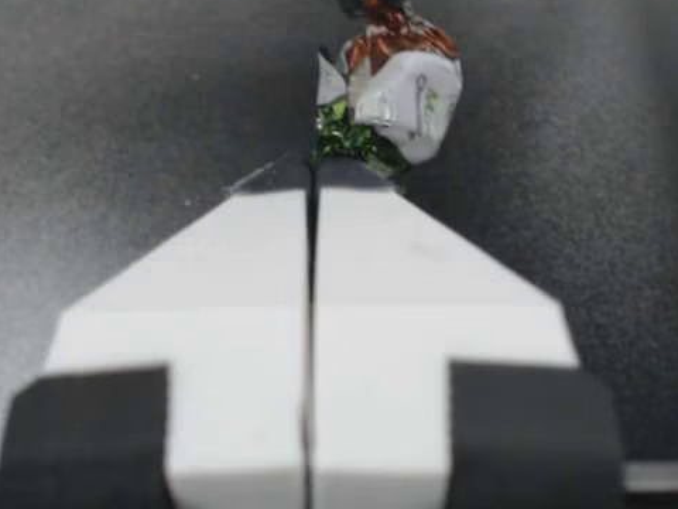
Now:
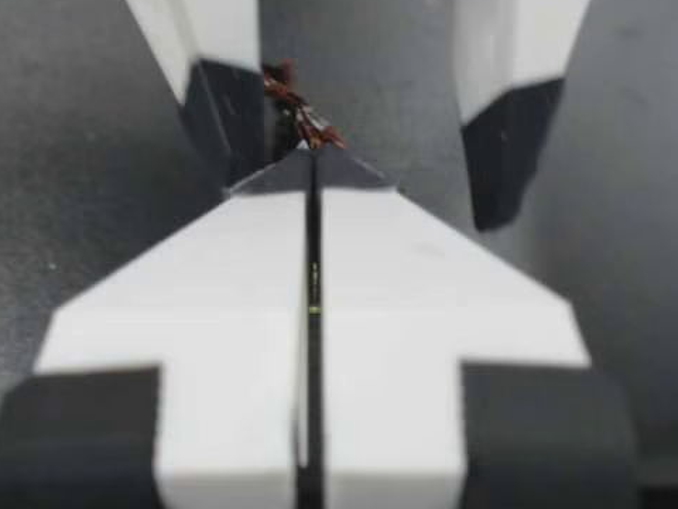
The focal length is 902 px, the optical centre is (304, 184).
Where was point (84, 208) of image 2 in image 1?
[204, 145]
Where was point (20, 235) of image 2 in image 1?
[154, 182]
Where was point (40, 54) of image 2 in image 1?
[134, 11]
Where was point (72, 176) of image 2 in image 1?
[188, 117]
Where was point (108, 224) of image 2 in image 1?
[229, 154]
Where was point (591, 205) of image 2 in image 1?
out of view
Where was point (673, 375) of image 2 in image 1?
out of view
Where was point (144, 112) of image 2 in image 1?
[240, 42]
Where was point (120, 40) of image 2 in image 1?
out of view
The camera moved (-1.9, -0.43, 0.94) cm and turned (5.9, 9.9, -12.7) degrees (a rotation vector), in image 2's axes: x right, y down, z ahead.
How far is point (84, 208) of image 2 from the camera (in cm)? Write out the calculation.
Same point in image 1: (204, 145)
Lens distortion: small
With the camera's turn undone = (204, 145) rotated by (-5.9, -9.9, 12.7) degrees = (44, 198)
Shift in x = 44 - 84 = -40 px
Pixels from centre = 44 - 304 = -260 px
Depth = (focal length * move right - pixels from centre * move ahead) / shift = (902 * (-1.9) - (-260) * 0.94) / (-40) = (-1713.8 - (-244.4)) / (-40) = -1469.4 / (-40) = 36.7 cm
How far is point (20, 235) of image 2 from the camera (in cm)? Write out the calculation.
Same point in image 1: (154, 182)
Lens distortion: small
With the camera's turn undone = (154, 182) rotated by (-5.9, -9.9, 12.7) degrees = (-18, 224)
Shift in x = -18 - 20 = -38 px
Pixels from centre = -18 - 304 = -322 px
Depth = (focal length * move right - pixels from centre * move ahead) / shift = (902 * (-1.9) - (-322) * 0.94) / (-38) = (-1713.8 - (-302.68)) / (-38) = -1411.12 / (-38) = 37.1 cm
